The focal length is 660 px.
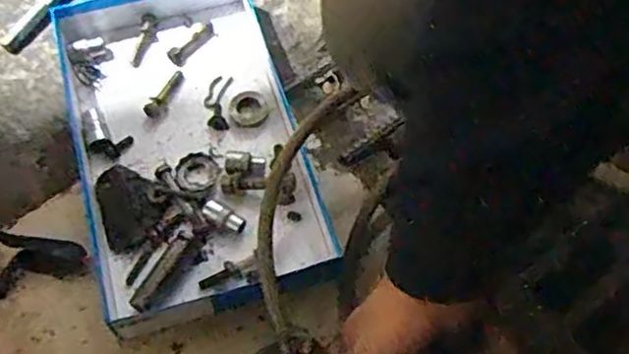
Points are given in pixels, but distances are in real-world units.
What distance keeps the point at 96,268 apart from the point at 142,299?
0.182 ft

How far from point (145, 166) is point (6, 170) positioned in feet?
0.448

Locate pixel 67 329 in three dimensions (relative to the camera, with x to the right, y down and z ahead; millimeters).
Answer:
(-216, 134, 575)

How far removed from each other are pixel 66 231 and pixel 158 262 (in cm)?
9.6

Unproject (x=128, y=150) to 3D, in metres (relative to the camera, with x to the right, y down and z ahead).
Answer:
(-0.187, -0.026, 0.659)

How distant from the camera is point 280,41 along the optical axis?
29.36 inches

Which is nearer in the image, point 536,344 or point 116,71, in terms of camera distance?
point 536,344

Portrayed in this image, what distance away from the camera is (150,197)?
2.075 feet

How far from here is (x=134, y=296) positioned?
0.582 meters

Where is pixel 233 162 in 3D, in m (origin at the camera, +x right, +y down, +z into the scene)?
(-0.080, -0.014, 0.652)

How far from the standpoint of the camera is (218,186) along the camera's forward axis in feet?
2.088

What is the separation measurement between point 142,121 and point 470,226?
39.7cm

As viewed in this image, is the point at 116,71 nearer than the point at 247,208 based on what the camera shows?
No

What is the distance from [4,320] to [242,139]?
0.273 m

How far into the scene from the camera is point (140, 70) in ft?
2.337

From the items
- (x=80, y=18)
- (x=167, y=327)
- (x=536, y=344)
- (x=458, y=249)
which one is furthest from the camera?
(x=80, y=18)

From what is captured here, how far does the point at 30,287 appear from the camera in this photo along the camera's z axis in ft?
1.945

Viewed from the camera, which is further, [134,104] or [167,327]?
[134,104]

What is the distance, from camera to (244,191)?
2.068 feet

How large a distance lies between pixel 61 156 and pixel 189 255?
0.178 metres

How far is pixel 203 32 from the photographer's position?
0.738 meters

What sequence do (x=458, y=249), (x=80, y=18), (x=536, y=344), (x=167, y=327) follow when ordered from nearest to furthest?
(x=458, y=249) < (x=536, y=344) < (x=167, y=327) < (x=80, y=18)

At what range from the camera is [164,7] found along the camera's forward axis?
742 millimetres
